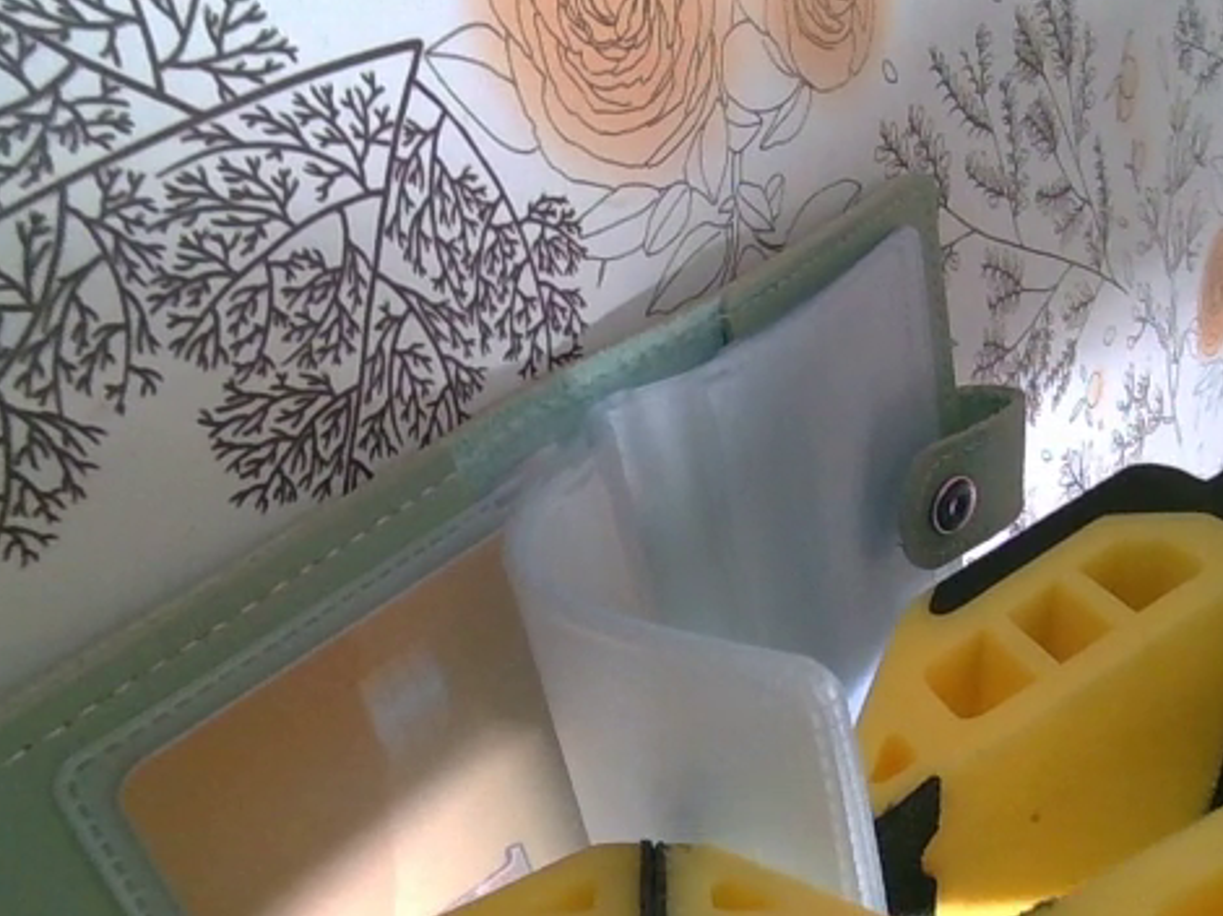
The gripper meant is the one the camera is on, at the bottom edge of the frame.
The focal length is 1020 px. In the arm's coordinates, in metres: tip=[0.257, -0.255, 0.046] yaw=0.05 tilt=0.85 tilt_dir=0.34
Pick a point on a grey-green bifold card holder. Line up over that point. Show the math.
Grey-green bifold card holder: pixel (662, 487)
Spot straight below the gripper: (437, 781)
Error right in the image ≈ 0.033 m
Error up in the image ≈ 0.029 m
Image right, in the arm's axes = (cos(yaw), sin(yaw)) = (cos(0.05), sin(0.05)) = (0.999, 0.050)
Image up, in the arm's axes = (-sin(yaw), cos(yaw)) = (-0.050, 0.999)
Move = error right × image right + error up × image up = 0.033 × (0.999, 0.050) + 0.029 × (-0.050, 0.999) = (0.032, 0.031) m
New position = tip + move = (0.257, -0.255) + (0.032, 0.031) = (0.289, -0.224) m
Distance to move = √(0.032² + 0.031²) = 0.045 m
Already lined up (within 0.02 m)? 0.045 ≥ 0.02, so no
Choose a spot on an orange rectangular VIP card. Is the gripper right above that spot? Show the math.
Orange rectangular VIP card: pixel (378, 787)
Spot straight below the gripper: (437, 781)
Error right in the image ≈ -0.007 m
Error up in the image ≈ 0.002 m
Image right, in the arm's axes = (cos(yaw), sin(yaw)) = (cos(0.05), sin(0.05)) = (0.999, 0.050)
Image up, in the arm's axes = (-sin(yaw), cos(yaw)) = (-0.050, 0.999)
Move = error right × image right + error up × image up = -0.007 × (0.999, 0.050) + 0.002 × (-0.050, 0.999) = (-0.007, 0.002) m
New position = tip + move = (0.257, -0.255) + (-0.007, 0.002) = (0.250, -0.253) m
Distance to move = √((-0.007)² + 0.002²) = 0.007 m
Lined up (within 0.02 m)? 0.007 < 0.02, so yes
